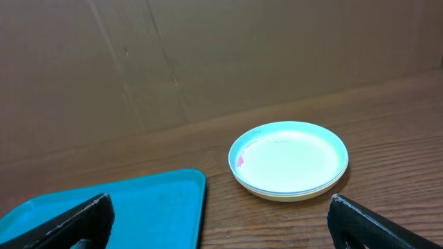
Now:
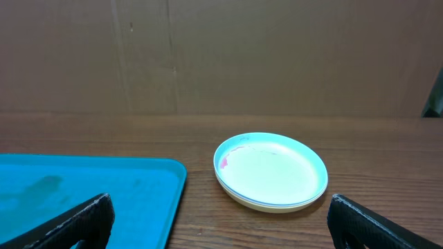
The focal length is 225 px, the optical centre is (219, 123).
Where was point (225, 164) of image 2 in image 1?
[242, 162]
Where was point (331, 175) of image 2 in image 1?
[351, 150]
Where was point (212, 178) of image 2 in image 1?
[232, 178]
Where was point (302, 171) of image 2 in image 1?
[320, 152]
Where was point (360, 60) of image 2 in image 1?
[359, 25]
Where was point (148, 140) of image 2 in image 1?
[165, 155]
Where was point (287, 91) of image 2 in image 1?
[291, 75]
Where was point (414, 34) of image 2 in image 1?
out of view
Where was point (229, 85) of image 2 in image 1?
[231, 83]
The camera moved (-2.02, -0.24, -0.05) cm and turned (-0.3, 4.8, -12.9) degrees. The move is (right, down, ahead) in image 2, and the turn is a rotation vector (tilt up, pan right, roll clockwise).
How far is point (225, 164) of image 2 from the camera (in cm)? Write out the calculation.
In image 1: (242, 162)
Lens distortion: small
Without the rotation = (242, 162) rotated by (0.3, -4.8, 12.9) degrees = (214, 163)
Parallax in x = 214 - 225 = -11 px
Pixels from centre = 214 - 219 = -5 px
Depth = (focal length * move right - pixels from centre * move ahead) / parallax = (225 * (-2.02) - (-5) * (-0.05)) / (-11) = (-454.5 - 0.25) / (-11) = -454.75 / (-11) = 41.3 cm
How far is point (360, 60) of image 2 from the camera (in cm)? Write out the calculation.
In image 1: (359, 25)
Lens distortion: small
Without the rotation = (359, 25) rotated by (0.3, -4.8, 12.9) degrees = (352, 59)
Parallax in x = 352 - 360 = -8 px, too small to triangulate
Estimated depth ~ 54.5 cm
